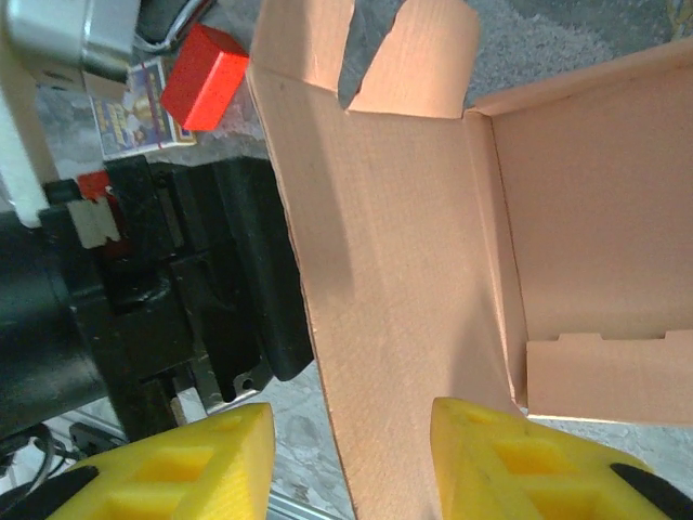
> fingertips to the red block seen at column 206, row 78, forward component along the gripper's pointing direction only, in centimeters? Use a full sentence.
For the fingertips to be even with the red block seen at column 206, row 78, the arm must advance 21.7 cm.
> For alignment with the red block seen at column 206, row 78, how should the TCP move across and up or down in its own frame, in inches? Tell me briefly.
Shift 3.5 in to the left and 2.5 in up.
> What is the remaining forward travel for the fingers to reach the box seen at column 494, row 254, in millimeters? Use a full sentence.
The remaining forward travel before the fingers are even with the box seen at column 494, row 254 is 128 mm.
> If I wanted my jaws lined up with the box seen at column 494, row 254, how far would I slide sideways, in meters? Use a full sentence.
The arm's lateral step to align the jaws with the box seen at column 494, row 254 is 0.075 m to the right.
